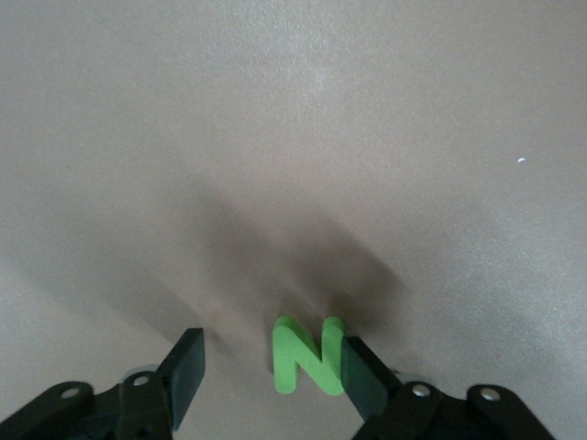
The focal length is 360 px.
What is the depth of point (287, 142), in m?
0.138
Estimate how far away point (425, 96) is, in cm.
12.9
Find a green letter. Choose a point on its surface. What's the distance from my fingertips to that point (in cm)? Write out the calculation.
Where the fingertips would meet: pixel (274, 358), depth ~ 16.4 cm
Green letter: pixel (294, 347), depth ~ 14.7 cm
Ahead = object depth - fingertip depth = 14.7 - 16.4 = -1.7 cm
Right of the fingertips ~ 1.0 cm
Down from the fingertips ~ -1.1 cm
Distance = sqrt(ahead**2 + right**2 + down**2) = sqrt((-1.7)**2 + 1.0**2 + (-1.1)**2) = 2.3 cm
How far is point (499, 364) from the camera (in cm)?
14.7
